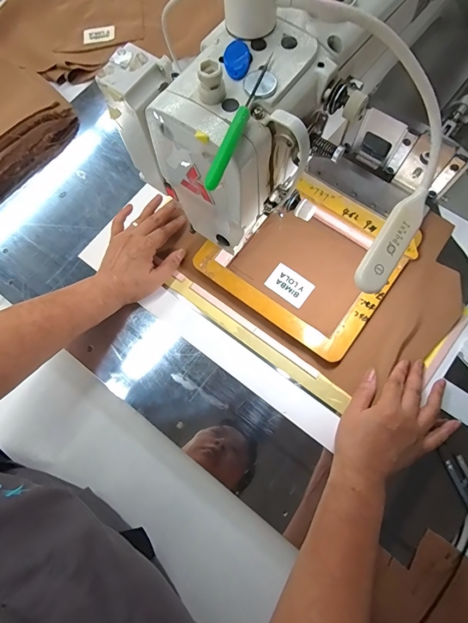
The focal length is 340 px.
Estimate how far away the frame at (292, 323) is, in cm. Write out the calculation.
Opposite edges: (204, 244), (350, 346)
True size across the view ~ 24.6 cm
Size in the image = sqrt((350 - 204)**2 + (346 - 244)**2) = 178 px
Depth = focal length * true size / size in the image = 340 * 24.6 / 178 = 47.0 cm
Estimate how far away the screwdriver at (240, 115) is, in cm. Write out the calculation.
Opposite edges: (271, 55), (207, 190)
True size across the view ~ 10.4 cm
Size in the image = sqrt((271 - 207)**2 + (190 - 55)**2) = 149 px
Depth = focal length * true size / size in the image = 340 * 10.4 / 149 = 23.7 cm
